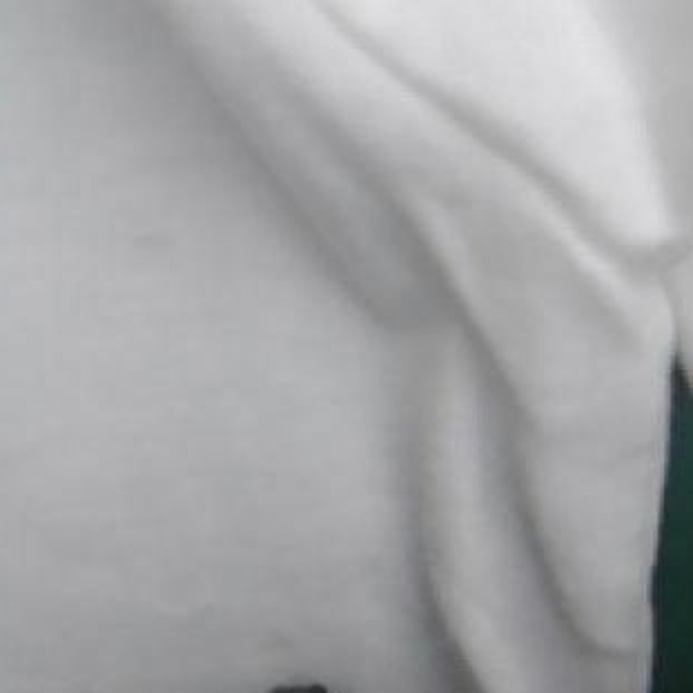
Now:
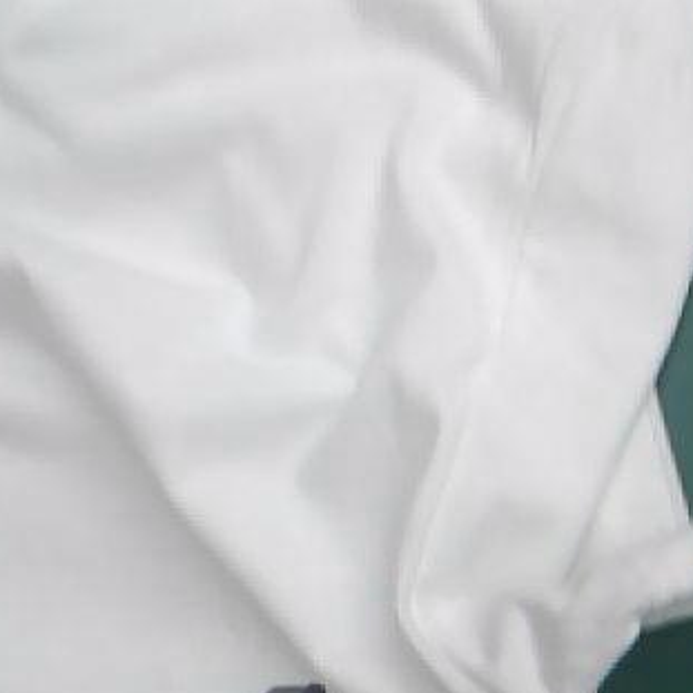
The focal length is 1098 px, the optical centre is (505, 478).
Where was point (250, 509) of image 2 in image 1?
out of view
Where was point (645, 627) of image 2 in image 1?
out of view
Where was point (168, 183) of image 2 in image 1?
out of view
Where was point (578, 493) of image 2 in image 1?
out of view
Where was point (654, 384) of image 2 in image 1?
out of view
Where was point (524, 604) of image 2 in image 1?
out of view
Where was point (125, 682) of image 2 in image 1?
out of view
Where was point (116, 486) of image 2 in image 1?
out of view
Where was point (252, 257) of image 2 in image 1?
out of view
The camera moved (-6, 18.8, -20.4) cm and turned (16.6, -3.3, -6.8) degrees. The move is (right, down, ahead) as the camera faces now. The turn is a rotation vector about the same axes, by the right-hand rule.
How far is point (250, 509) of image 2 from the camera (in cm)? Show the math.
Same point in image 1: out of view, so can't triangulate
Depth ≈ 31.9 cm
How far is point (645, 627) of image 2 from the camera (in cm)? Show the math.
Same point in image 1: out of view, so can't triangulate
Depth ≈ 30.5 cm
